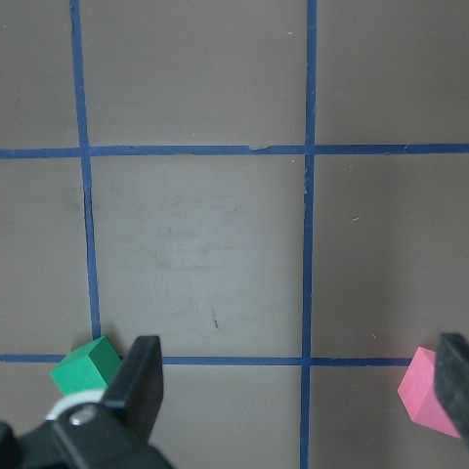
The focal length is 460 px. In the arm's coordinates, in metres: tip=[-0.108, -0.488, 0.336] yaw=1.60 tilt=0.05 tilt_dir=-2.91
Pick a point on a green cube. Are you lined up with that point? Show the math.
Green cube: pixel (91, 366)
Where the gripper would land: (286, 220)
Error right in the picture ~ -0.204 m
Error up in the picture ~ -0.145 m
Picture right, in the arm's axes = (cos(yaw), sin(yaw)) = (cos(1.60), sin(1.60)) = (-0.029, 1.000)
Picture up, in the arm's axes = (-sin(yaw), cos(yaw)) = (-1.000, -0.029)
Move = error right * picture right + error up * picture up = -0.204 * (-0.029, 1.000) + (-0.145) * (-1.000, -0.029) = (0.151, -0.200) m
Goal = tip + move = (-0.108, -0.488) + (0.151, -0.200) = (0.043, -0.688) m
Length of the move = sqrt(0.151**2 + (-0.200)**2) = 0.251 m
Lined up (within 0.02 m)? 0.251 >= 0.02, so no
